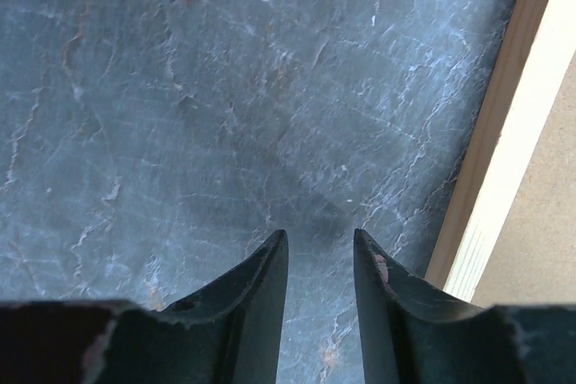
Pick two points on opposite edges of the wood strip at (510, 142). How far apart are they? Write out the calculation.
True size ≈ 2.2 cm
Endpoints: (475, 127), (532, 151)
Apparent size = √((532 − 475)² + (151 − 127)²) = 62 px
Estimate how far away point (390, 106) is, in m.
0.136
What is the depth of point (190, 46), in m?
0.126
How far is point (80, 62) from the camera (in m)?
0.128
